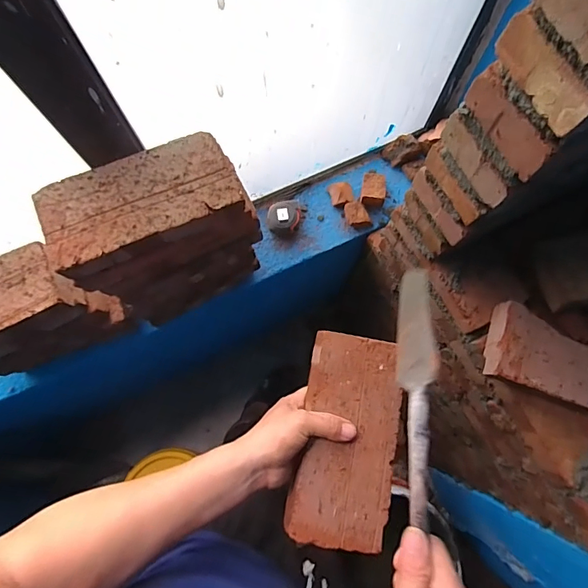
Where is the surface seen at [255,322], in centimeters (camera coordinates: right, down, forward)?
(-12.1, 7.7, 137.9)

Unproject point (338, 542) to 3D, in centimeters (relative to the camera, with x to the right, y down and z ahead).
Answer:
(5.0, 25.9, 48.4)

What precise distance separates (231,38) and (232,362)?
1068 mm

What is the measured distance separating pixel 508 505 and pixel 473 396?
264mm

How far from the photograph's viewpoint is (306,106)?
2.044 feet

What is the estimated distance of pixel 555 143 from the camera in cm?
32.3

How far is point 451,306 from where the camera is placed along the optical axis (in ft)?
2.100

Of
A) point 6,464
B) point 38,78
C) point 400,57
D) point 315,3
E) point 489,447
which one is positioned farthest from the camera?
point 6,464

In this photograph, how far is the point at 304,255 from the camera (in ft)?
2.763

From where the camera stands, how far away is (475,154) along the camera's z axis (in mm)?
411

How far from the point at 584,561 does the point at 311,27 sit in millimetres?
839

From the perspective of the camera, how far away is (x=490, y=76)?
0.345m

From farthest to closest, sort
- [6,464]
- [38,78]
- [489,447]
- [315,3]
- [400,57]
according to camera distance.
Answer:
1. [6,464]
2. [489,447]
3. [400,57]
4. [315,3]
5. [38,78]

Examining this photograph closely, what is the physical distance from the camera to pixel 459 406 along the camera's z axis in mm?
834

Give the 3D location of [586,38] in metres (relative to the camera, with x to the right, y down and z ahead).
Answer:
(0.198, -0.173, 0.250)

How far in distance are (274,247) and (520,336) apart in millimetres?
476

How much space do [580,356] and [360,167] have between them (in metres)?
0.542

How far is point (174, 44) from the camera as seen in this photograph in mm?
426

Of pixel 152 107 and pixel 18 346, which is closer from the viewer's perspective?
pixel 152 107

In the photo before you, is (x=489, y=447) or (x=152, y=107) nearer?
(x=152, y=107)

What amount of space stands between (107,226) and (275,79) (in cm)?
29.3

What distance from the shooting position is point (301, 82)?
1.851 feet

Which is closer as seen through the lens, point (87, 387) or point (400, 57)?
point (400, 57)
